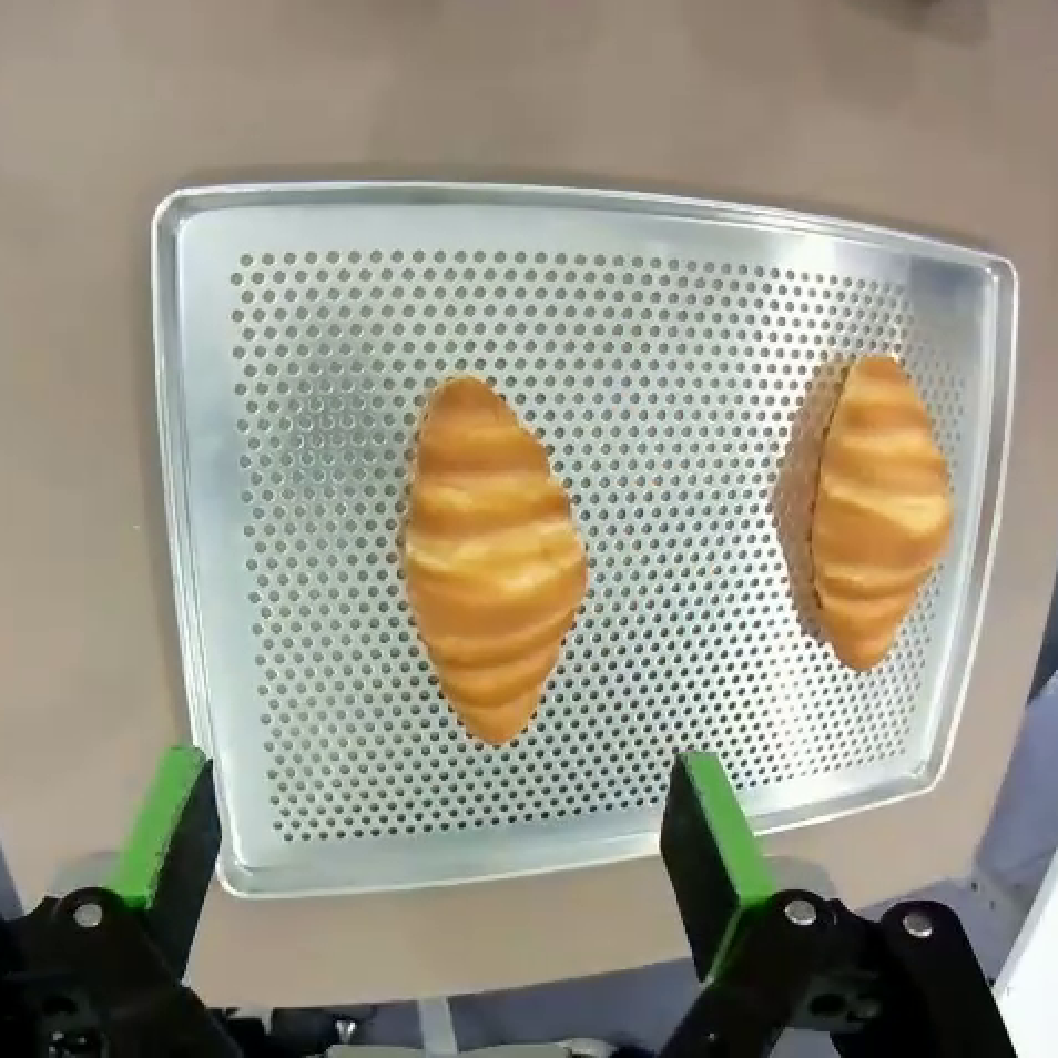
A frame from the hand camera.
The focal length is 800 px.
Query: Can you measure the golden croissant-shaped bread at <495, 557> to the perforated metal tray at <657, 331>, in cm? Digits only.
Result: 12.0
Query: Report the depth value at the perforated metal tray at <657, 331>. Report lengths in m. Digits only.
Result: 0.313
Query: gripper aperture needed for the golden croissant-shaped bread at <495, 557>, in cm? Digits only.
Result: 6.4
